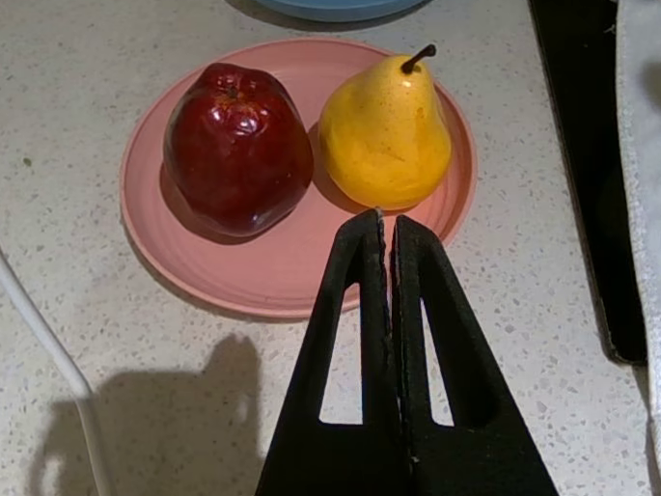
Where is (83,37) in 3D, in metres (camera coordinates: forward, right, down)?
(0.442, -0.175, -0.149)

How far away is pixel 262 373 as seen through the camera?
30.2cm

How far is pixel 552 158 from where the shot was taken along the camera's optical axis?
1.231 feet

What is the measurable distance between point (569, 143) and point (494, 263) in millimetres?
99

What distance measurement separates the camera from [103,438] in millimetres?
285

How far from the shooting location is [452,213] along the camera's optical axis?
0.341 metres

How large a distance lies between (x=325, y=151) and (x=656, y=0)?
267 mm

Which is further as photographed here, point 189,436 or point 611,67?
point 611,67

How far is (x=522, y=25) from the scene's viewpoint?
0.443m

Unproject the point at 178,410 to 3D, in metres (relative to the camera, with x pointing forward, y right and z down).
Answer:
(0.292, -0.072, 0.077)

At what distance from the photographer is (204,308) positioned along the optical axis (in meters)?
0.322

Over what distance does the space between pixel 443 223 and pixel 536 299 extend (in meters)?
0.062

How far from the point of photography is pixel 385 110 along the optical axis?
291mm

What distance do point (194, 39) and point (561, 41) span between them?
0.251 meters

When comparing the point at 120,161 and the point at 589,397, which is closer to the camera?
the point at 589,397

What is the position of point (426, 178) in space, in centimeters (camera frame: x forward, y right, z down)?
(31.6, 4.7, -3.5)

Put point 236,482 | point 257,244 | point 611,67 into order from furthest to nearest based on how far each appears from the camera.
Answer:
1. point 611,67
2. point 257,244
3. point 236,482

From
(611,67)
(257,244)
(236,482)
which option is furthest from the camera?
(611,67)

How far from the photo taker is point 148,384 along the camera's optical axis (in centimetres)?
30.0

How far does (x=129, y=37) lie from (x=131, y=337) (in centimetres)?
23.6

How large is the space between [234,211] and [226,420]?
98 millimetres

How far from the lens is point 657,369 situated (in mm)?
289

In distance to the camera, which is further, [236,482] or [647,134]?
[647,134]
